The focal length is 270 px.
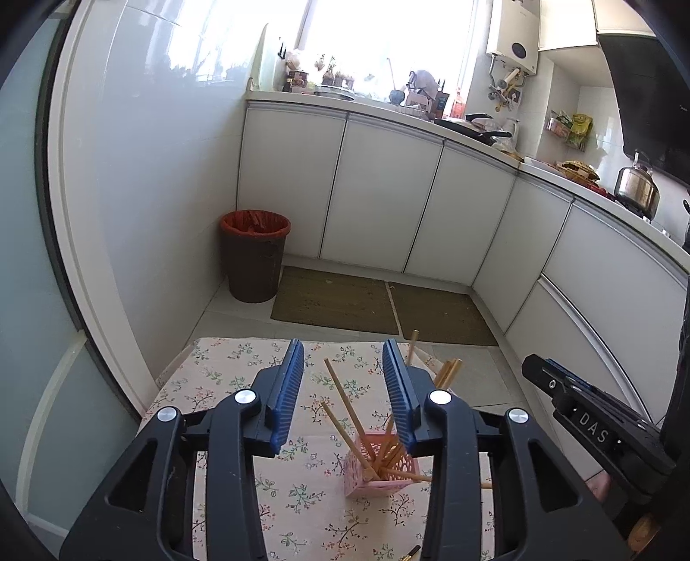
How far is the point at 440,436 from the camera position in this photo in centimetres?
6.5

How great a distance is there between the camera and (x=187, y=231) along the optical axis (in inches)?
26.52

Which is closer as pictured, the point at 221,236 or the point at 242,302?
the point at 221,236

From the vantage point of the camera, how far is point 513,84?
1.074m

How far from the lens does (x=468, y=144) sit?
91.6 centimetres

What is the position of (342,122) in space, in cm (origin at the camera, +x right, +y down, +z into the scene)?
(-1.2, -61.2, 88.9)

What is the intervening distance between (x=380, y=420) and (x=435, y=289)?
1.053 meters

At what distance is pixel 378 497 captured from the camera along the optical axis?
0.969ft

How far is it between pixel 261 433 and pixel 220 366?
1.437 feet

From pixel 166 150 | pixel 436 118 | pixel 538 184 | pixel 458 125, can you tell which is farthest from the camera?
pixel 436 118

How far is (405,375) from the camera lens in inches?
3.66

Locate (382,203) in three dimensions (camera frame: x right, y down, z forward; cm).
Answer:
(15.5, -33.2, 107.7)

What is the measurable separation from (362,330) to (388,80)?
4.761 feet

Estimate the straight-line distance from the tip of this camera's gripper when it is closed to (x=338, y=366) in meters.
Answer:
0.383

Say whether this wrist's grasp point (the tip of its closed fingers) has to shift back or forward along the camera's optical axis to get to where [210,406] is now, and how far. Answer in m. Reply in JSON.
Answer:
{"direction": "forward", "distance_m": 0.234}

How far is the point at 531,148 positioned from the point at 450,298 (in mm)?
1055

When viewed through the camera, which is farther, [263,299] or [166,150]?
[263,299]

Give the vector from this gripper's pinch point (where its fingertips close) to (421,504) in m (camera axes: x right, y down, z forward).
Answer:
(0.117, 0.302, 0.155)

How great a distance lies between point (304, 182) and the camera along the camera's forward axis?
1022 mm

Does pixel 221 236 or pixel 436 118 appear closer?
pixel 221 236

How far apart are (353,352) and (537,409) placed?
2.621 ft

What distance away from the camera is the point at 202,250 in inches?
31.51

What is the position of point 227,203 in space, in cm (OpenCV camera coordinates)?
(-46.7, -31.0, 94.9)

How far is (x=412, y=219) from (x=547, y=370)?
105.0cm

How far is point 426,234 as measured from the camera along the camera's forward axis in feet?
3.809

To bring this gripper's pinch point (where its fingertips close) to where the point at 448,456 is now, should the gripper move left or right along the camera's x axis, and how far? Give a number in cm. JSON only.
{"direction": "right", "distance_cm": 2.7}

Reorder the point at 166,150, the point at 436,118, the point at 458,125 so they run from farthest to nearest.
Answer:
the point at 436,118, the point at 458,125, the point at 166,150
